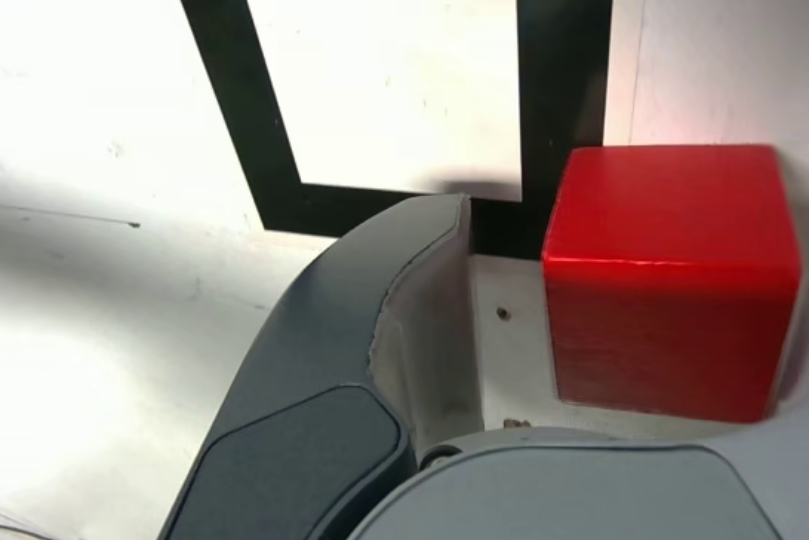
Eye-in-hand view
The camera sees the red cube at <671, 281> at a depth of 9.3 centimetres.
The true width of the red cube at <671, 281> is 3.9 centimetres.
